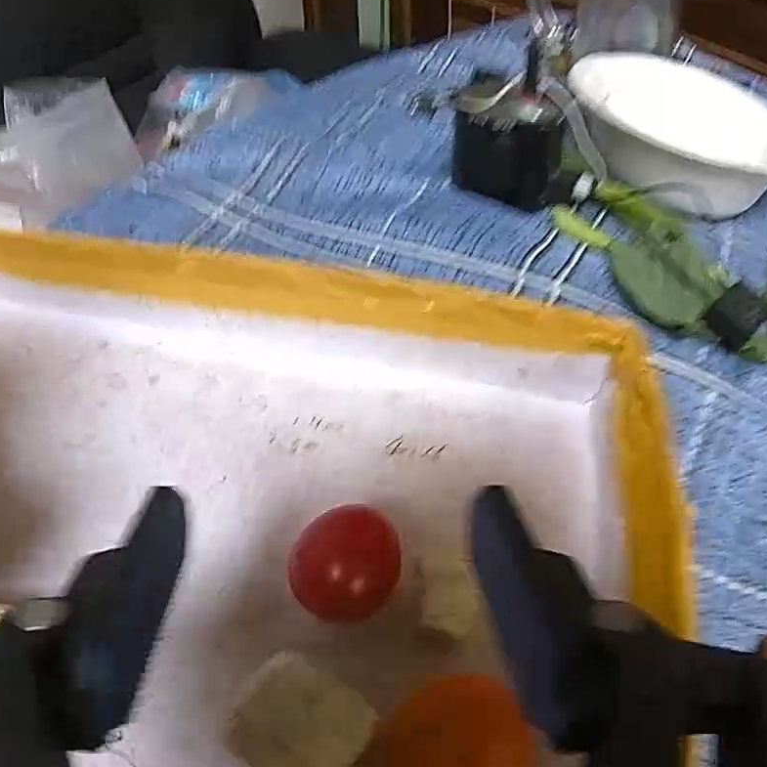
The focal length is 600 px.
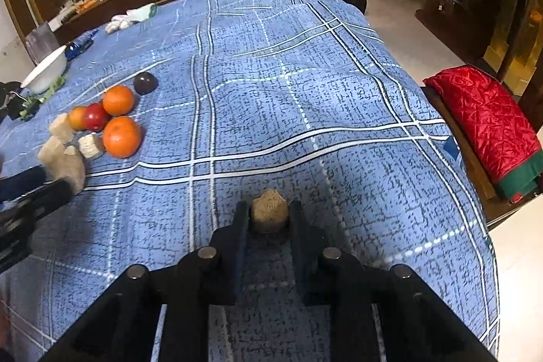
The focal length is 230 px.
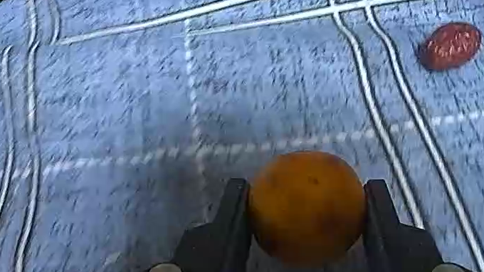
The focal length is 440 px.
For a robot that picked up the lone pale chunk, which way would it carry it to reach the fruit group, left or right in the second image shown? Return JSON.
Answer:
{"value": "left"}
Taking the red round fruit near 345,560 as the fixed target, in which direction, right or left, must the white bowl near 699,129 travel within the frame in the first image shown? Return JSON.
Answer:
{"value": "left"}
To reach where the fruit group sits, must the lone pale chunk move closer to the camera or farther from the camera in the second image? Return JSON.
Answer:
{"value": "farther"}
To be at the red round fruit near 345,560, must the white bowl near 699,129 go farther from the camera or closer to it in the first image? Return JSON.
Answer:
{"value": "closer"}
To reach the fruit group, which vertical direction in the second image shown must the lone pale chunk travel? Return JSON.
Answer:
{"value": "up"}
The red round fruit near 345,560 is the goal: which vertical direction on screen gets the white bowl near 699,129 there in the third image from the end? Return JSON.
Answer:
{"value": "down"}
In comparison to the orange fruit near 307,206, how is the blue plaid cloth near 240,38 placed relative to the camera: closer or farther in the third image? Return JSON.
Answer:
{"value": "farther"}
